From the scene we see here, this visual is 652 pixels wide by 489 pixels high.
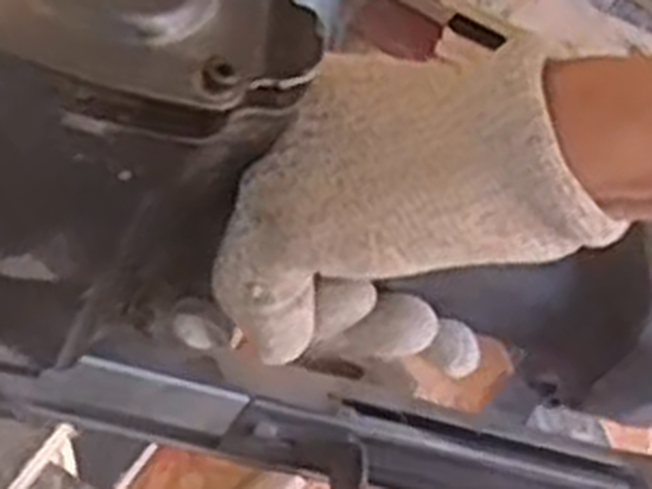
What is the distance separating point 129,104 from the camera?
28.2 cm

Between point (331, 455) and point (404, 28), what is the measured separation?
2.400 feet

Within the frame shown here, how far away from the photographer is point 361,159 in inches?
12.69

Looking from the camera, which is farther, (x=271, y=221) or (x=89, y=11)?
(x=271, y=221)

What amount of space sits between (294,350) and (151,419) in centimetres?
11.0

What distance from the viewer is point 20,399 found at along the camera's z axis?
1.469 ft

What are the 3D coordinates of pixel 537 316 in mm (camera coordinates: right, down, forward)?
(63, 22, 374)

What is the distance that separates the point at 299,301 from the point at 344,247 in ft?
0.105

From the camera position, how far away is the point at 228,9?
30.6 cm

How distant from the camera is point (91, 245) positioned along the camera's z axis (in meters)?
0.326

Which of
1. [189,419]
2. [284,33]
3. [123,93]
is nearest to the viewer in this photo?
[123,93]

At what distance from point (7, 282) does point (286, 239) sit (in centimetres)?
8.0

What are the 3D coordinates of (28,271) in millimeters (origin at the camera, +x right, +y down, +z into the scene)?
(-79, 7, 336)

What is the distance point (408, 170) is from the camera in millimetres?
319

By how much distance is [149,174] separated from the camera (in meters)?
0.308

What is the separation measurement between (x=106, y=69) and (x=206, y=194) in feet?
0.181

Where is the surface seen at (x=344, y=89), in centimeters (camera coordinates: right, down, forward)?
(0.5, -4.2, 34.1)

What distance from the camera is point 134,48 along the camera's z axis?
287 millimetres

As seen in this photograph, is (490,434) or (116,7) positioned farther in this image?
(490,434)

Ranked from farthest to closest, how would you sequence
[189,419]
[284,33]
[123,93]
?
[189,419] → [284,33] → [123,93]

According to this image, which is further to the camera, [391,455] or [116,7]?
[391,455]

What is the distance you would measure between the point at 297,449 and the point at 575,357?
5.15 inches

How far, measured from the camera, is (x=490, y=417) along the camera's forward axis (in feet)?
1.563
